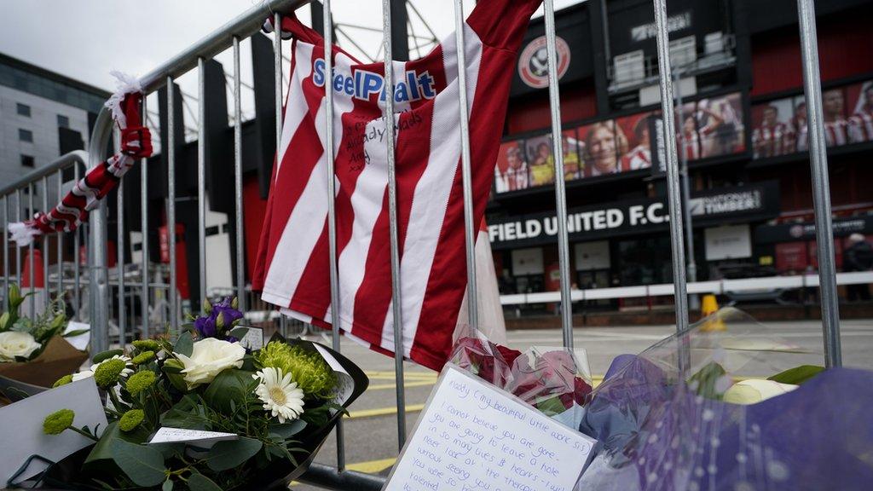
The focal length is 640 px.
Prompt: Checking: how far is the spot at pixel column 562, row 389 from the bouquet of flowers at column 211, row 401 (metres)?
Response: They're about 0.380 metres apart.

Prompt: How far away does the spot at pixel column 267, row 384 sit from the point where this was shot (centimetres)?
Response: Roughly 70.0 centimetres from the viewpoint.

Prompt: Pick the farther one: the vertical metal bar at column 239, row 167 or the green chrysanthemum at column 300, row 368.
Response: the vertical metal bar

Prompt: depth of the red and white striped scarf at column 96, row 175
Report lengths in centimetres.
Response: That's 147.4 centimetres.

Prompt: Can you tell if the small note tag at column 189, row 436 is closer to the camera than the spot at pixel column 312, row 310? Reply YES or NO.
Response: YES.

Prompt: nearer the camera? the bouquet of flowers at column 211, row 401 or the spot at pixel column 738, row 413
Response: The spot at pixel column 738, row 413, by the look of it.

